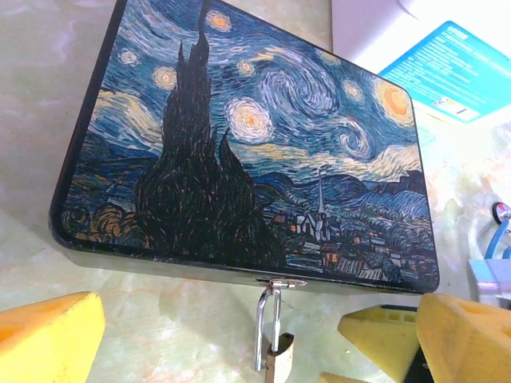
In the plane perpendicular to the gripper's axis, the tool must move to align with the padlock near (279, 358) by 0.6 inches right and 5.4 inches down.
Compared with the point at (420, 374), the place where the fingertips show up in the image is higher.
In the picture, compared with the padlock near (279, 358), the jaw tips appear higher.
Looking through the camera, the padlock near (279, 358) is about 8.7 inches away.
